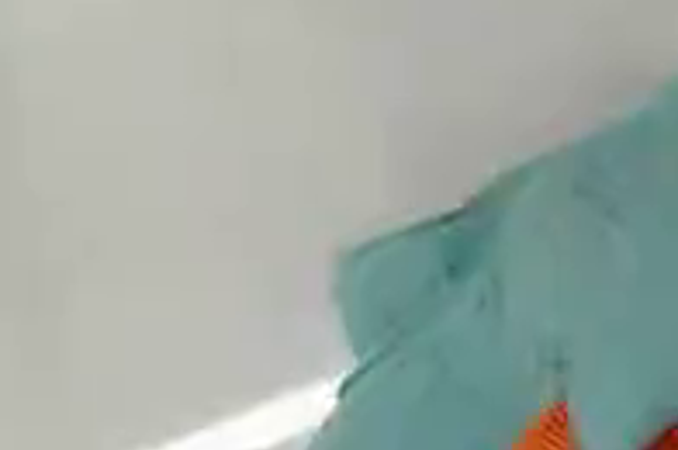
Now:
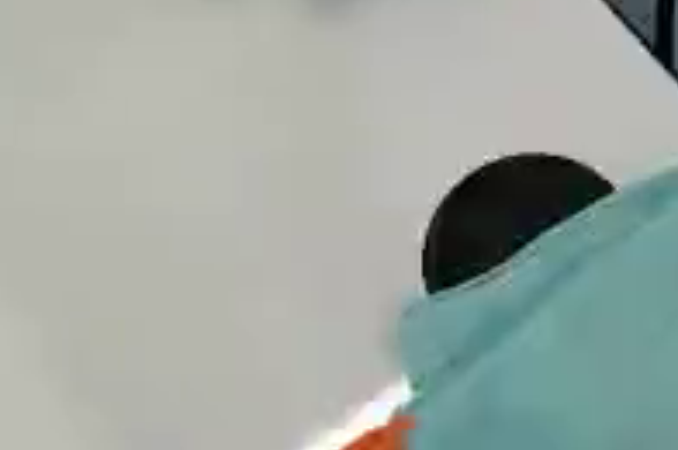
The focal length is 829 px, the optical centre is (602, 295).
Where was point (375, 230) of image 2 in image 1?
out of view
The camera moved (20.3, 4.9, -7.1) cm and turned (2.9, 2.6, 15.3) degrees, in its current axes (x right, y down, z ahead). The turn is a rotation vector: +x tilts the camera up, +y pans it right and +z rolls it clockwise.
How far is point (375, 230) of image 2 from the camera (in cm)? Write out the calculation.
Match in image 1: out of view, so can't triangulate
Depth ≈ 34.5 cm
